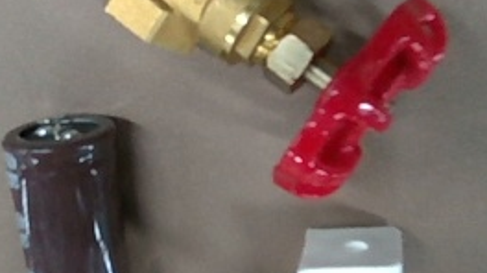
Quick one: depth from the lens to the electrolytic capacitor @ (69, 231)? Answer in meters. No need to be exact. 0.19 m
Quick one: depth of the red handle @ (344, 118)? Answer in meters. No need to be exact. 0.14 m
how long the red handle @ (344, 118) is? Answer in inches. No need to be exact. 2 in
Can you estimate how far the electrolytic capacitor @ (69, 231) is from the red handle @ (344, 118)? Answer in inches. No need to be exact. 3 in
